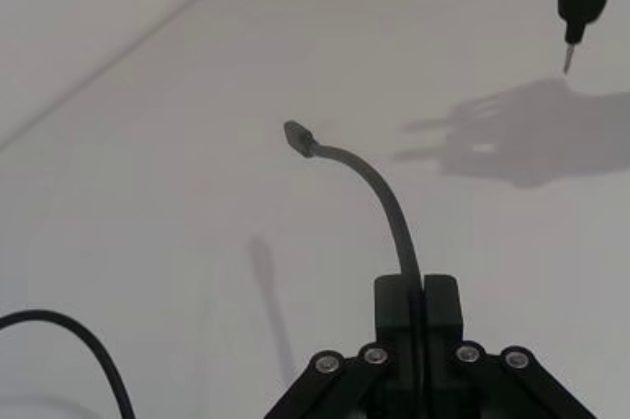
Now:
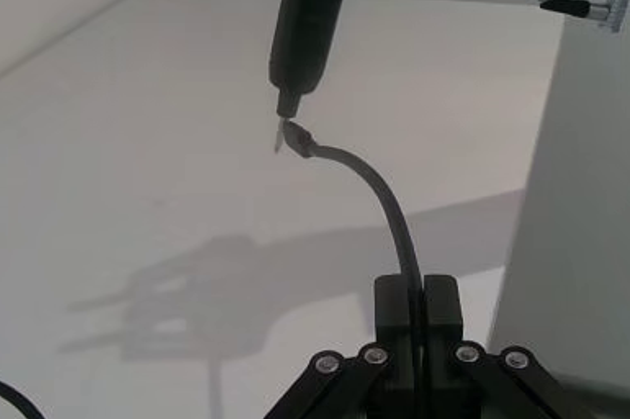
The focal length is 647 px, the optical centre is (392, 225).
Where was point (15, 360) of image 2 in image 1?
[195, 273]
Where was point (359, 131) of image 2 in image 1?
[537, 40]
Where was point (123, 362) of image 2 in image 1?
[295, 278]
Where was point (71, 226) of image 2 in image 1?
[244, 147]
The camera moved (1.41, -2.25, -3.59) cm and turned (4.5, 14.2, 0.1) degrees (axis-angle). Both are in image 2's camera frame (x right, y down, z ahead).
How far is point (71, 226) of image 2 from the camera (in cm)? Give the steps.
Match in image 1: (244, 147)
Lens distortion: small
Without the rotation = (244, 147) rotated by (-4.5, -14.2, -0.1) degrees = (63, 194)
Parallax in y = 194 - 226 = -32 px
Pixels from centre = 194 - 225 = -31 px
Depth = (focal length * move down - pixels from centre * move ahead) / parallax = (647 * (-2.25) - (-31) * (-3.59)) / (-32) = (-1455.75 - 111.29) / (-32) = -1567.04 / (-32) = 49.0 cm
